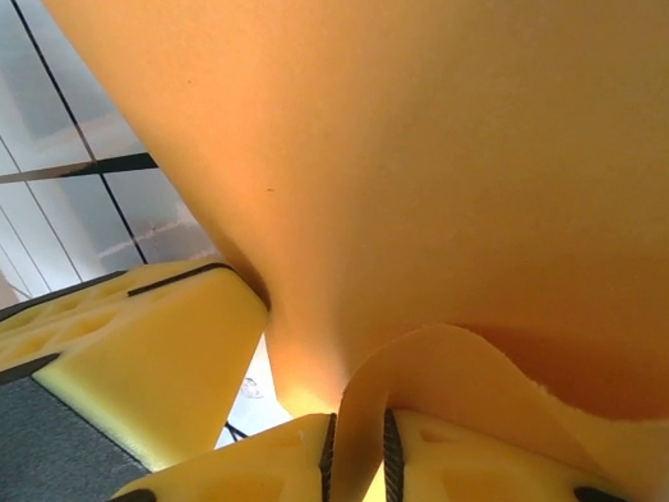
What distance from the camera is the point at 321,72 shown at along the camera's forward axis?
0.067 m

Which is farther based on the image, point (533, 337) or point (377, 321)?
point (377, 321)

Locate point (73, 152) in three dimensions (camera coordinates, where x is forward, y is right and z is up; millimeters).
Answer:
(158, -81, 30)

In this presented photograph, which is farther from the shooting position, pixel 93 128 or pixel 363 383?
pixel 93 128

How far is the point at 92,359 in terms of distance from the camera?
3.37 inches

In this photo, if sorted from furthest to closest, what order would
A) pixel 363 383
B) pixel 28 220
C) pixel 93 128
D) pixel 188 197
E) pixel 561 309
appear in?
1. pixel 28 220
2. pixel 93 128
3. pixel 188 197
4. pixel 363 383
5. pixel 561 309

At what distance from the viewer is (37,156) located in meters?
0.189

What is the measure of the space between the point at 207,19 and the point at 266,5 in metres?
0.015

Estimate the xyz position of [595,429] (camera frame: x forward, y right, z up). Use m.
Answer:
(0.062, 0.033, -0.022)

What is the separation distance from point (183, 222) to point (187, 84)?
0.042 metres

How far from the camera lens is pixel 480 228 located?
0.203 feet

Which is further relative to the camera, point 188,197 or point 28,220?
point 28,220

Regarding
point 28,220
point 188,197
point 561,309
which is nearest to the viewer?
point 561,309

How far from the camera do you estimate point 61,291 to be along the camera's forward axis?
0.129 metres

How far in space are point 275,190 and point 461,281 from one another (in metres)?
0.037

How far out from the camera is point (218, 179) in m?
0.099

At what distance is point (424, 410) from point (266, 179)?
47 millimetres

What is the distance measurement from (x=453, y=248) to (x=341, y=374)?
47 mm

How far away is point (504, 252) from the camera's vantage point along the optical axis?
2.40 inches

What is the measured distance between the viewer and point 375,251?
77mm

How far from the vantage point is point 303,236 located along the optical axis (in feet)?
0.292

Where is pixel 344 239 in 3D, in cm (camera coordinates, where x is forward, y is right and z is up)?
(8.1, 0.2, 0.2)

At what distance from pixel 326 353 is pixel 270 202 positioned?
0.033 meters
